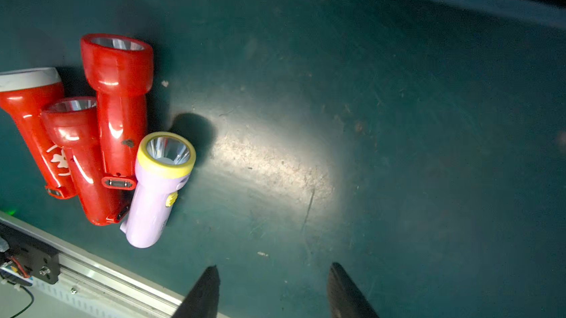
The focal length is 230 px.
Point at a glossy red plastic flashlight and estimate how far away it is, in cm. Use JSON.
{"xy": [118, 57], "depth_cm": 15.5}
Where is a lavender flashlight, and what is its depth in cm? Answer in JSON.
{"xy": [164, 162], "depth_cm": 18.5}
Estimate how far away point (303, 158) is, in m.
0.20
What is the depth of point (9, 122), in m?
0.25
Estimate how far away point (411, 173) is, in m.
0.19
